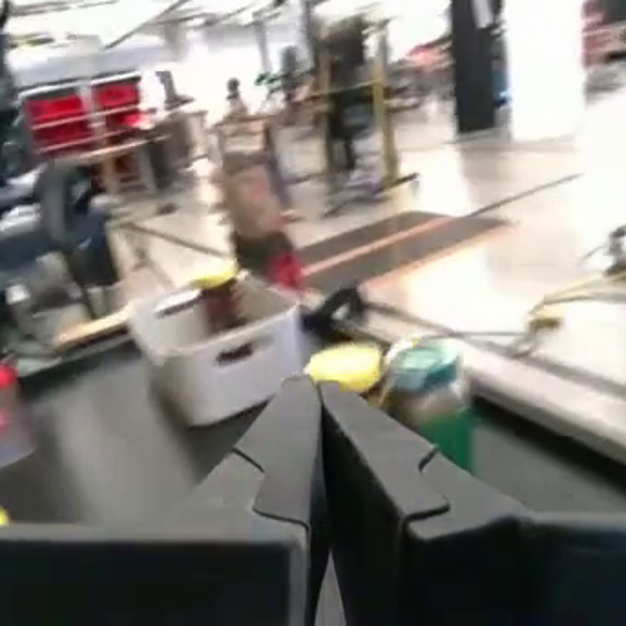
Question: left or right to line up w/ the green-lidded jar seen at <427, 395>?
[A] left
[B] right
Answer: B

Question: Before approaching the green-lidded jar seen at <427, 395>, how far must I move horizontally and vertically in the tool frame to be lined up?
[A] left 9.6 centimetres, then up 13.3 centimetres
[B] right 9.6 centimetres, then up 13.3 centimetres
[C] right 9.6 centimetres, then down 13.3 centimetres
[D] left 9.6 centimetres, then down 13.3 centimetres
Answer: C

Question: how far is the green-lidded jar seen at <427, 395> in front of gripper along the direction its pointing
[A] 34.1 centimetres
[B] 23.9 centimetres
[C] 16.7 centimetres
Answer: B

